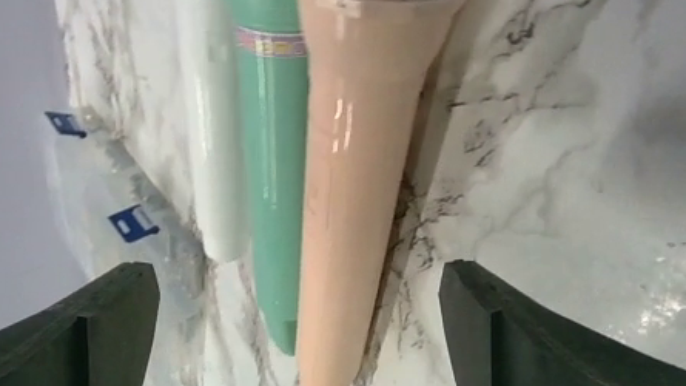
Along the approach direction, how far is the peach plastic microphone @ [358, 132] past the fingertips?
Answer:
0.056 m
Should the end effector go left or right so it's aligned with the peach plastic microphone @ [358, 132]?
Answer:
right
